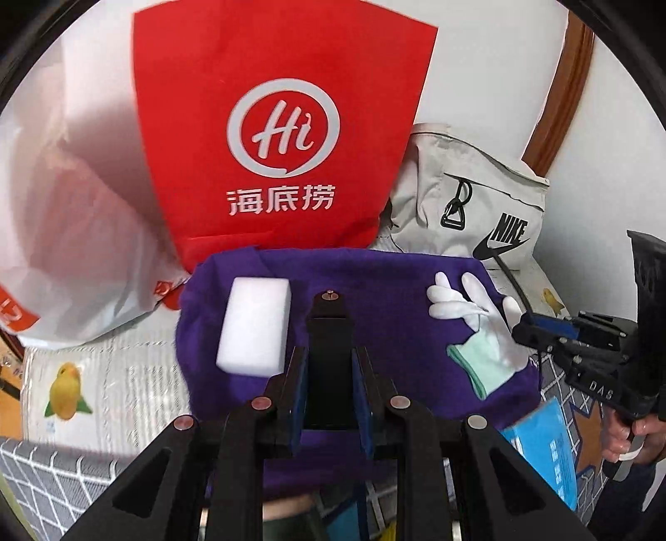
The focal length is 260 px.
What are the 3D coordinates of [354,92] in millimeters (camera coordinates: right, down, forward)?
(19, -147, 149)

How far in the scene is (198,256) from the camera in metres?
0.241

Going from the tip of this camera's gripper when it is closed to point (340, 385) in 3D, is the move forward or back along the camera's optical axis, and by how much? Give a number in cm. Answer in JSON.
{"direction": "back", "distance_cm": 2.3}

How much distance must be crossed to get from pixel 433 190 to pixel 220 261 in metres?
0.253

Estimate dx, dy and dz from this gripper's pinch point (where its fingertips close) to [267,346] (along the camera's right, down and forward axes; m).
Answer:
(-0.046, 0.009, 0.057)

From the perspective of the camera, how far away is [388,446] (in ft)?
0.199

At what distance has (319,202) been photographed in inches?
8.97

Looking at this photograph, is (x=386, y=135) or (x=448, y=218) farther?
(x=448, y=218)

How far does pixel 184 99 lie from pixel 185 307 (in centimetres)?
16.0

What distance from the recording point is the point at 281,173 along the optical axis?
194 mm

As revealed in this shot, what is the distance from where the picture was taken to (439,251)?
0.977ft

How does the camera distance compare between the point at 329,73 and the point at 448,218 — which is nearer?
the point at 329,73

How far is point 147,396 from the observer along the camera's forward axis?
0.173 meters

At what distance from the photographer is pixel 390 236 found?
348mm

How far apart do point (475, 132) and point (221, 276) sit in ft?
1.588

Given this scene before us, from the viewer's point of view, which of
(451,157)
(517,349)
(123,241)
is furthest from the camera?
(451,157)

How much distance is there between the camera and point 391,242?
1.134 ft

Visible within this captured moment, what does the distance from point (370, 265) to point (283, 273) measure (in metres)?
0.093

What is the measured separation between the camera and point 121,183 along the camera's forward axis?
167mm

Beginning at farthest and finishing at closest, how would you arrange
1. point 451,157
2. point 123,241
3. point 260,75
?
point 451,157 → point 123,241 → point 260,75

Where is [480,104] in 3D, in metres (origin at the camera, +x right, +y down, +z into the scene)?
(0.270, -0.327, 0.303)

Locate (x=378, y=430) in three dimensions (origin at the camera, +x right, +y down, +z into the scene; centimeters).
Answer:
(1.4, 4.1, 6.6)

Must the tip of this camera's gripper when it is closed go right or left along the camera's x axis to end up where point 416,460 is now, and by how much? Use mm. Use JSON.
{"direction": "right", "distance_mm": 21}

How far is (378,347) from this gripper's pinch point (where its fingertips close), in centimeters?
12.0

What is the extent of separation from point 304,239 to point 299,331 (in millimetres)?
95

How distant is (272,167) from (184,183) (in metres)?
0.076

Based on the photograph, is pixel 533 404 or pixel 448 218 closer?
pixel 533 404
